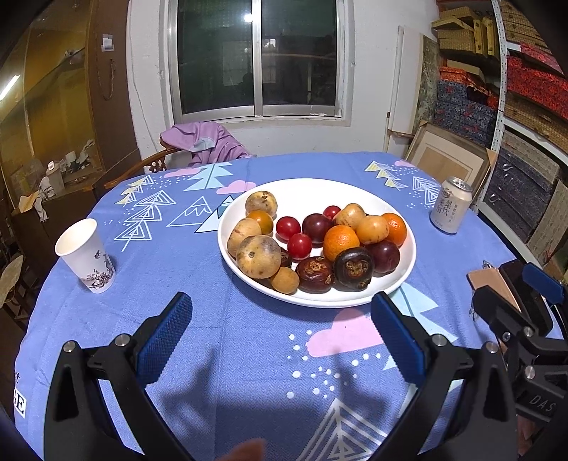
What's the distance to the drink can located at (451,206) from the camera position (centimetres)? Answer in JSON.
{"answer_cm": 28.1}
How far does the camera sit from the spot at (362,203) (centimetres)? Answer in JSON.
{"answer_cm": 34.0}
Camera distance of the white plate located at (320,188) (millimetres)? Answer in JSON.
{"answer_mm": 366}
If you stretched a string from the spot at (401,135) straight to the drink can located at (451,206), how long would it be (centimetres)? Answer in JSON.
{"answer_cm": 130.1}
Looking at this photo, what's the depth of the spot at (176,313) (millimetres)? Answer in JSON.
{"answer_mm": 91}
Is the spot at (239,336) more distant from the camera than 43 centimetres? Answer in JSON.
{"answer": false}
